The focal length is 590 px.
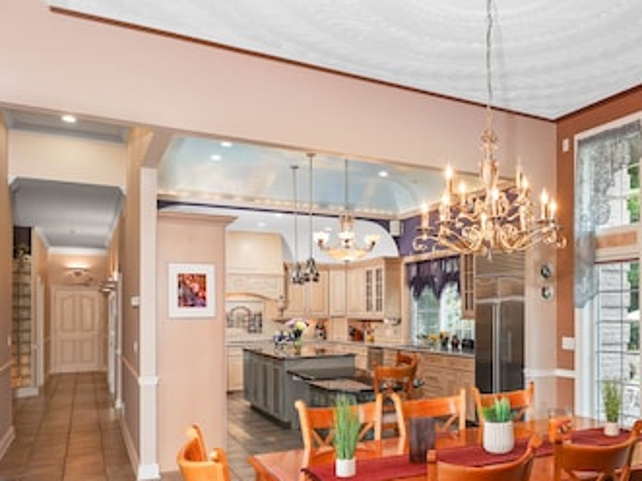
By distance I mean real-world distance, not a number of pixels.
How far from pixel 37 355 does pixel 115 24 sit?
30.5 ft

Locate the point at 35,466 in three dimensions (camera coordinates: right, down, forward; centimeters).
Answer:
(-254, 209, 591)

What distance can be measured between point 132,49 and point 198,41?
41cm

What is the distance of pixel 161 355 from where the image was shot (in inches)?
214

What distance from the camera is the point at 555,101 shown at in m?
4.92

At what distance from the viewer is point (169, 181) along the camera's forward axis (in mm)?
8163

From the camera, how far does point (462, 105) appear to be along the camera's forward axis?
503 centimetres

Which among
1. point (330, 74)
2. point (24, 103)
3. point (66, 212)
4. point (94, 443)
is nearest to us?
point (24, 103)

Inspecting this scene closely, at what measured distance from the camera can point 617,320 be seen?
4.68 metres

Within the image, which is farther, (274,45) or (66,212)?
(66,212)

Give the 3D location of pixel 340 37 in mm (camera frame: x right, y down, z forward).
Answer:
(154, -1294, 3980)

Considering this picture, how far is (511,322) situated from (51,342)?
38.9ft

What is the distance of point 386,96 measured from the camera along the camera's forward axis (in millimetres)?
4770

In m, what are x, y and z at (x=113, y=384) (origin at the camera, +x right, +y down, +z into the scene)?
(-3.14, 2.29, 9.95)

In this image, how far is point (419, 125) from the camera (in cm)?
486

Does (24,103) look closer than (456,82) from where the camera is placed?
Yes

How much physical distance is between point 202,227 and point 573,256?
3372mm

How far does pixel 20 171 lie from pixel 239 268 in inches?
169

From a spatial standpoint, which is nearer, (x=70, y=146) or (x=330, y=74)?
(x=330, y=74)

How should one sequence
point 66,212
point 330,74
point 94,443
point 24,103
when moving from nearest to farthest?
point 24,103 → point 330,74 → point 94,443 → point 66,212

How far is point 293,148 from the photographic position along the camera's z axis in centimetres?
448

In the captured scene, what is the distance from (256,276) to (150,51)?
7070mm

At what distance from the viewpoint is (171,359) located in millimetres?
5455
